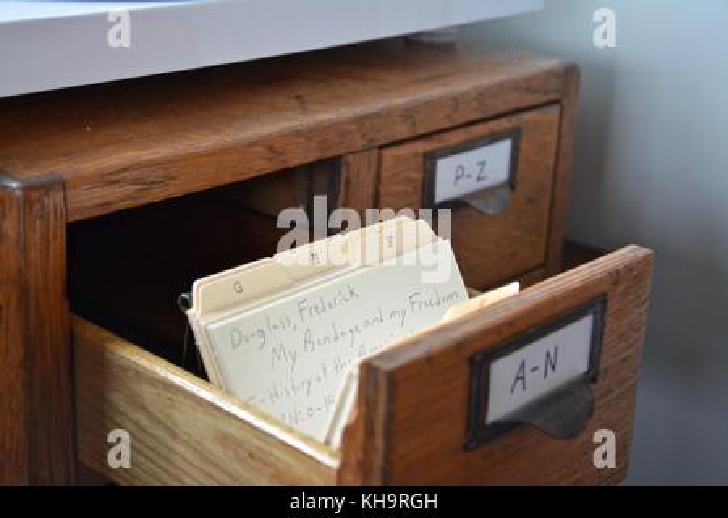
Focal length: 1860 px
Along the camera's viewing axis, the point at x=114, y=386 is 83 centimetres out.
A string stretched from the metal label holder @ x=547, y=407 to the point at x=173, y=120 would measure 25 centimetres.
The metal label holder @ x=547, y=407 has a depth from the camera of 80 centimetres.
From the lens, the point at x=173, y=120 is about 92 centimetres away.
